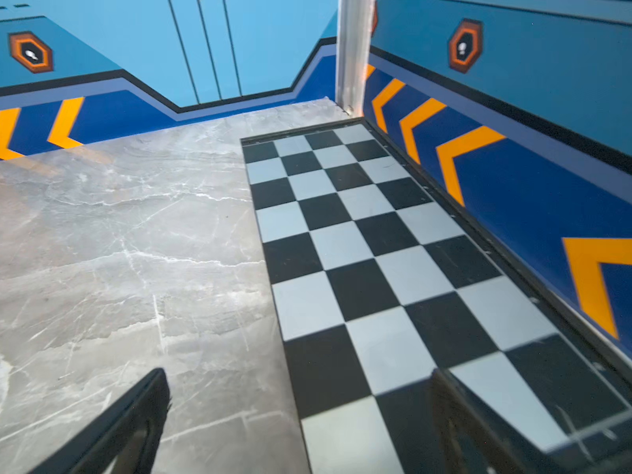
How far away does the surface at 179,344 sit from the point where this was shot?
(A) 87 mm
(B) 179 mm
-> B
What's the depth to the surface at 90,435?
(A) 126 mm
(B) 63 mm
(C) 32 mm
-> B
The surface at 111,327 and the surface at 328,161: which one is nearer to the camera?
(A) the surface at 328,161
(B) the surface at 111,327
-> B
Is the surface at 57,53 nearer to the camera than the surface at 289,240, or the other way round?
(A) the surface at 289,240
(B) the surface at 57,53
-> A
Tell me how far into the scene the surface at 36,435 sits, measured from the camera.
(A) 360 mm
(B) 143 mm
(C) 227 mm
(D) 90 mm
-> B
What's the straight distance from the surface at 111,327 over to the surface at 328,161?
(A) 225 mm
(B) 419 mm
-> A
